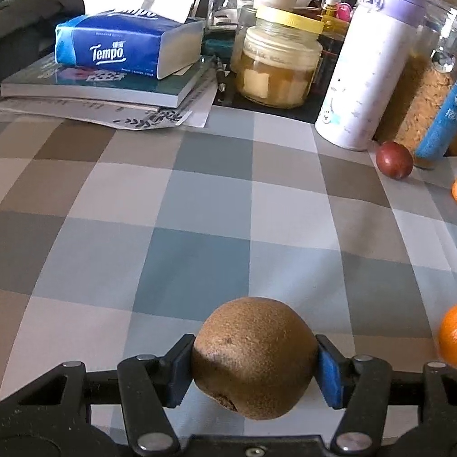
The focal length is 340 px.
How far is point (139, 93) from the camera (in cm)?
29.7
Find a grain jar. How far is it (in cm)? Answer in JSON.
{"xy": [434, 86], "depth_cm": 27.6}
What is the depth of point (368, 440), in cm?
5.9
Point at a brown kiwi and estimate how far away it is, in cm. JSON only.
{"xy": [253, 357], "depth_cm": 11.8}
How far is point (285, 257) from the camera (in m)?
0.222
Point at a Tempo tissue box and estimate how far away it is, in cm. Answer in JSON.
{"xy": [127, 45], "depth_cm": 28.7}
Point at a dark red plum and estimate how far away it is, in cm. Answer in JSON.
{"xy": [394, 159], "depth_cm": 29.9}
